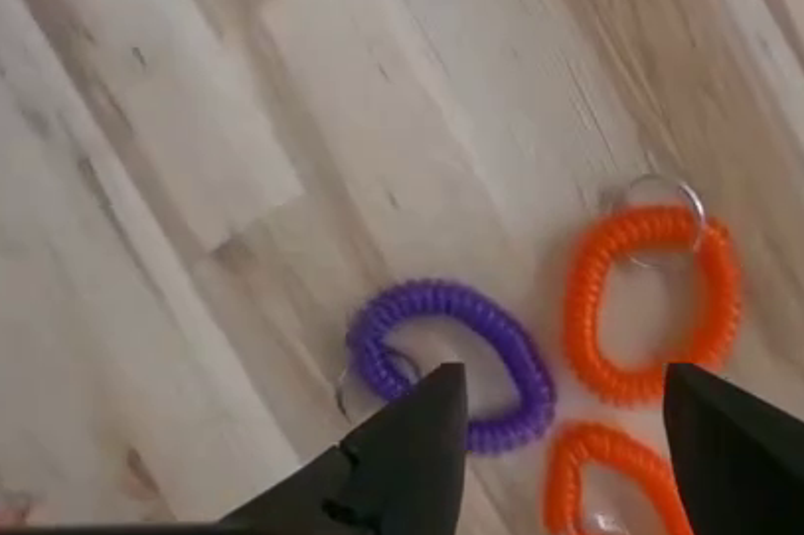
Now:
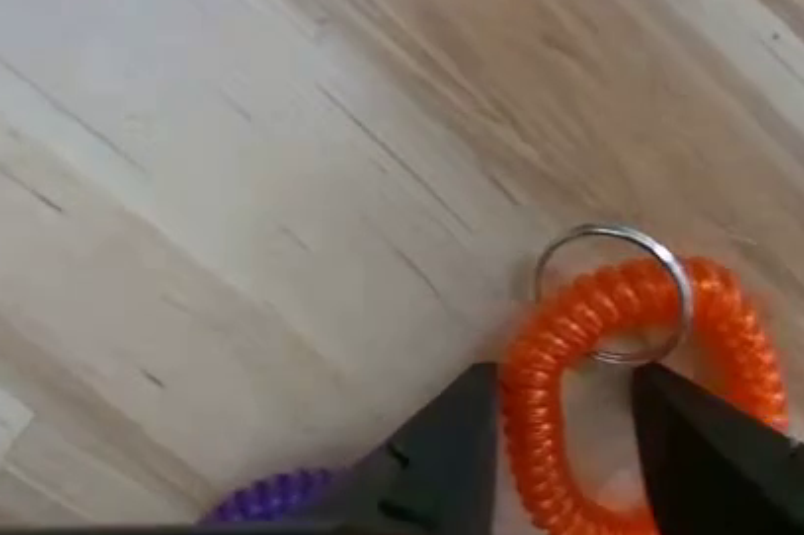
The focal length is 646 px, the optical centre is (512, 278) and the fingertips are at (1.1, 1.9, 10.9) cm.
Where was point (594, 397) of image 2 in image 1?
[624, 285]
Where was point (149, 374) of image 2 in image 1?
[391, 195]
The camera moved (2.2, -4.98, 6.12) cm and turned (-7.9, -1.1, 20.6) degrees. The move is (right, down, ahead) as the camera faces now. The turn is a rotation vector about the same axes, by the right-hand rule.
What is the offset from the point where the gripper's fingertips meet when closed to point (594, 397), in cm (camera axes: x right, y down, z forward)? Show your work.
In image 1: (624, 285)
Lens distortion: small
Without the rotation = (624, 285) rotated by (7.9, 1.1, -20.6) degrees = (617, 154)
Parallax in y = 154 - 397 = -243 px
Pixels from centre = 154 - 278 = -124 px
Depth = (focal length * move down - pixels from centre * move ahead) / parallax = (646 * (-4.98) - (-124) * 6.12) / (-243) = (-3217.08 - (-758.88)) / (-243) = -2458.2 / (-243) = 10.1 cm
Right of the camera = (x - centre x) * depth / focal length = (594 - 512) * 10.1 / 646 = 1.3 cm
Down from the camera = (y - centre y) * depth / focal length = (397 - 278) * 10.1 / 646 = 1.9 cm
From the fingertips = (right, down, depth) - fingertips = (1.3, 1.9, 10.1) - (1.1, 1.9, 10.9) = (0.2, 0.0, -0.8) cm
Between the fingers? yes
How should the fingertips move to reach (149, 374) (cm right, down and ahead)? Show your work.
In image 1: (391, 195)
Lens distortion: small
Without the rotation = (391, 195) rotated by (7.9, 1.1, -20.6) degrees = (363, 152)
Parallax in y = 152 - 374 = -222 px
Pixels from centre = 152 - 278 = -126 px
Depth = (focal length * move down - pixels from centre * move ahead) / parallax = (646 * (-4.98) - (-126) * 6.12) / (-222) = (-3217.08 - (-771.12)) / (-222) = -2445.96 / (-222) = 11.0 cm
Right of the camera = (x - centre x) * depth / focal length = (149 - 512) * 11.0 / 646 = -6.2 cm
Down from the camera = (y - centre y) * depth / focal length = (374 - 278) * 11.0 / 646 = 1.6 cm
From the fingertips = (right, down, depth) - fingertips = (-6.2, 1.6, 11.0) - (1.1, 1.9, 10.9) = (-7.3, -0.3, 0.1) cm
Between the fingers? no
